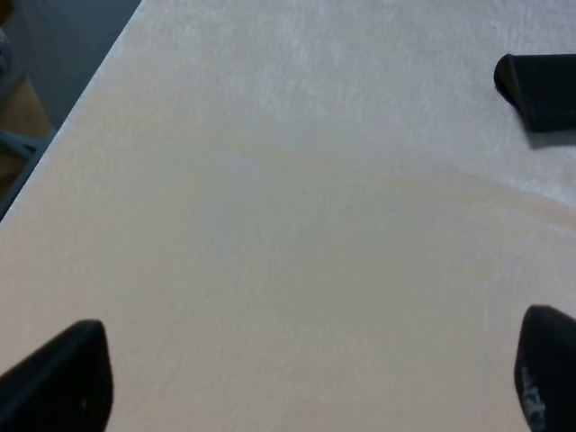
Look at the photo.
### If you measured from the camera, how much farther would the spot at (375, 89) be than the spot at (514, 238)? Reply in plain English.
The depth gap between the spot at (514, 238) and the farther spot at (375, 89) is 7.8 centimeters.

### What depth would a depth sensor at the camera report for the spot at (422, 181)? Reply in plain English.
Looking through the camera, the spot at (422, 181) is about 42.0 centimeters away.

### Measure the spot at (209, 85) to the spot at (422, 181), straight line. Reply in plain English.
Straight-line distance, the spot at (209, 85) to the spot at (422, 181): 19.4 centimeters.

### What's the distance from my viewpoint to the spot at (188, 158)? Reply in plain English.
The depth at the spot at (188, 158) is 41.7 centimeters.

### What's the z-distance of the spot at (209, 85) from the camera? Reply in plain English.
From the lens, the spot at (209, 85) is about 46.3 centimeters away.

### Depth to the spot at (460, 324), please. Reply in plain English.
The spot at (460, 324) appears at a camera distance of 35.5 centimeters.

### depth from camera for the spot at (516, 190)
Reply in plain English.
The estimated depth of the spot at (516, 190) from the camera is 42.0 centimeters.

